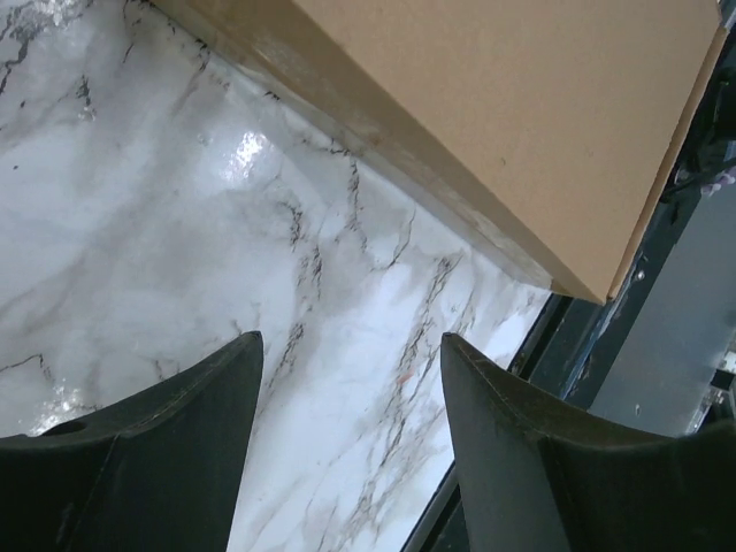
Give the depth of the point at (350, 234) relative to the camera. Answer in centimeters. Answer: 20.8 cm
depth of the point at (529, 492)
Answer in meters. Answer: 0.065 m
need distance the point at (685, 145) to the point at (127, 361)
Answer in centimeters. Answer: 47.3 cm
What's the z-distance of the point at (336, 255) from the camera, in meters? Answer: 0.206 m
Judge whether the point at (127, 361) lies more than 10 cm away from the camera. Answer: Yes
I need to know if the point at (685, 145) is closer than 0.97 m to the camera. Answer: Yes
